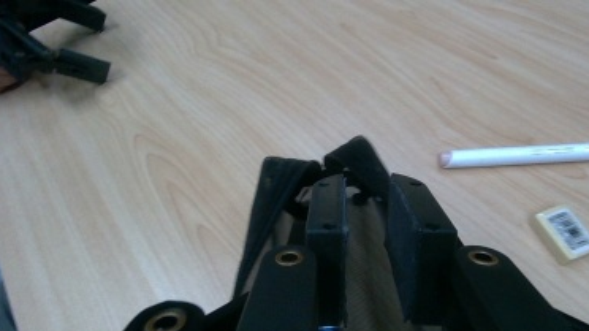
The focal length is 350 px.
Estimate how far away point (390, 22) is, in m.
0.344
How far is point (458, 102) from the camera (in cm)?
28.2
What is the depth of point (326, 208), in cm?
8.7
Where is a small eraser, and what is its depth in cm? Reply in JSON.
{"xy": [570, 243], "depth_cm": 20.1}
